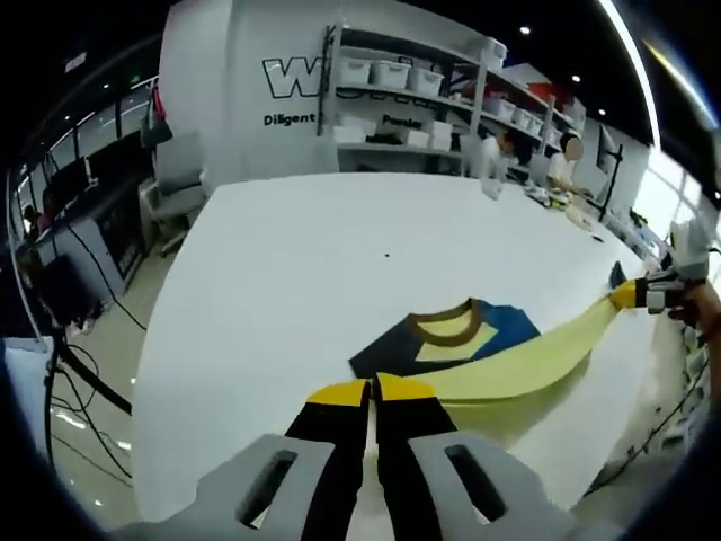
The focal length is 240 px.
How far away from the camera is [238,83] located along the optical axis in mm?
1513

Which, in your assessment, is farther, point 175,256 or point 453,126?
point 453,126

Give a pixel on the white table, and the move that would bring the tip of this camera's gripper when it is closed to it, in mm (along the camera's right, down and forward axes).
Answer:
[282, 271], offset (-155, -49, 307)

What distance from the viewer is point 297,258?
18.22 inches

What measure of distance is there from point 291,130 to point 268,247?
2171 millimetres

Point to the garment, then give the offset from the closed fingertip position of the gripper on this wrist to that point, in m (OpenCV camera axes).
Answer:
(473, 344), offset (0.166, 0.062, 0.201)

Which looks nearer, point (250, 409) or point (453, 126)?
point (250, 409)

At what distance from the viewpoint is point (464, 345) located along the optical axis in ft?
1.06

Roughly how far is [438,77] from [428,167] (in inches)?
49.31

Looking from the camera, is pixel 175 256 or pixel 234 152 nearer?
pixel 175 256

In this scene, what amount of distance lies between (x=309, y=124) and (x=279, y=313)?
239.4 centimetres

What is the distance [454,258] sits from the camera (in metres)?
0.51

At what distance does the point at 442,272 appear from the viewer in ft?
1.54

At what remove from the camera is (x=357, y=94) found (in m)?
2.03

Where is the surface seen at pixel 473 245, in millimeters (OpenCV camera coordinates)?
(276, -65, 566)

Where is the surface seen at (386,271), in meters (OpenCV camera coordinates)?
(0.040, 0.001, 0.456)

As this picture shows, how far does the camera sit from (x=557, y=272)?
1.686ft

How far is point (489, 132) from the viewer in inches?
103.55

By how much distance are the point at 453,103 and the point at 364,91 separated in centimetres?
94.6
